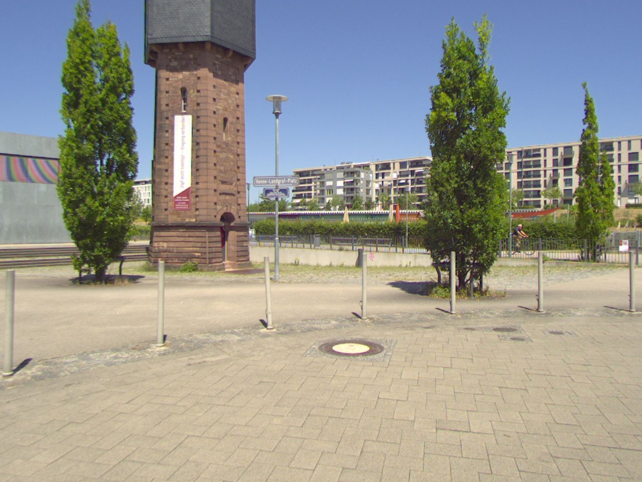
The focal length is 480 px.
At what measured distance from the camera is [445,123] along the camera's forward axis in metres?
9.88

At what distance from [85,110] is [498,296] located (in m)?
9.95

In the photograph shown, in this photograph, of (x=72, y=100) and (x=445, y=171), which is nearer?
(x=445, y=171)

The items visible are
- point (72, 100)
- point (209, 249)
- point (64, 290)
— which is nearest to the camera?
point (64, 290)

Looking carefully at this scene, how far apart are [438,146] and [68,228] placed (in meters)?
8.73

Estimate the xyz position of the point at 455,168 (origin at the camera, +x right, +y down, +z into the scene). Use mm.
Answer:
(2637, -1377, 9398)

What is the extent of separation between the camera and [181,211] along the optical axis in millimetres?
26426

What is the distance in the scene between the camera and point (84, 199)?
11.1 m

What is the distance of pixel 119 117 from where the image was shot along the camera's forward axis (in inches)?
458

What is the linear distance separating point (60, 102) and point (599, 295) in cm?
1285

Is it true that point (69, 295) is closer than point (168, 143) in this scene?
Yes

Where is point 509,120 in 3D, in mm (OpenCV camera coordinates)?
(3708, -2278, 9379)

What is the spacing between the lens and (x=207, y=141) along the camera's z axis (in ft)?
85.8

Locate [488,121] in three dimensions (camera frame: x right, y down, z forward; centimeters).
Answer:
(327, -225, 930)

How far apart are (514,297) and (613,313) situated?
5.93 feet

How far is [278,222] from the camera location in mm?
53339

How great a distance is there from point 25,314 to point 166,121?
2092 cm

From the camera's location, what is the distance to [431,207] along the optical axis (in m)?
9.48

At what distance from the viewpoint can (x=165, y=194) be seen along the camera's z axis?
26.5 m

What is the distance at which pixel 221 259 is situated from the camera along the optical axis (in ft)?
87.8

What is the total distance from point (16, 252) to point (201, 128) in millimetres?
16090

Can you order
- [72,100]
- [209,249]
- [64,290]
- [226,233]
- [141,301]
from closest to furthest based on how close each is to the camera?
[141,301] < [64,290] < [72,100] < [209,249] < [226,233]

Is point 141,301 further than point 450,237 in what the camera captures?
No
